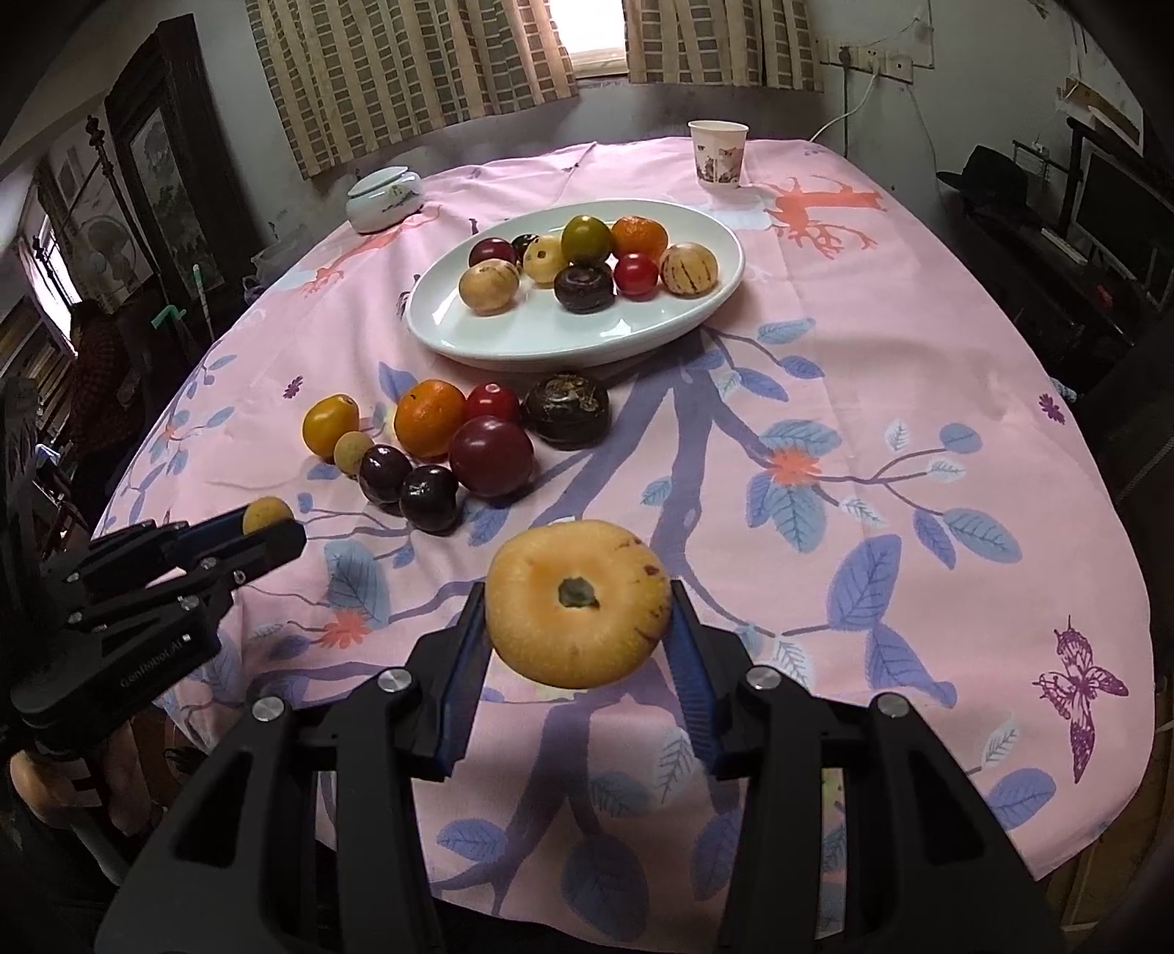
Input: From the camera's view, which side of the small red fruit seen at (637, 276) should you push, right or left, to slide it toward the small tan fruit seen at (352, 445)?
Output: right
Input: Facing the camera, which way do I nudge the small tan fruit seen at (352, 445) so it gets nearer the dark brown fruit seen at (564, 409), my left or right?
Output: left
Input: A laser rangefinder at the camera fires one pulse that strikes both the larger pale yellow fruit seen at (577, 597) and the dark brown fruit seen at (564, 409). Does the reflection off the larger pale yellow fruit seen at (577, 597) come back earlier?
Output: yes
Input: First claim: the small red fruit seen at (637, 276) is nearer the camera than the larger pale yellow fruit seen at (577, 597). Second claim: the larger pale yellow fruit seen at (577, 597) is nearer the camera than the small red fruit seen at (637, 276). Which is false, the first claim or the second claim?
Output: the first claim
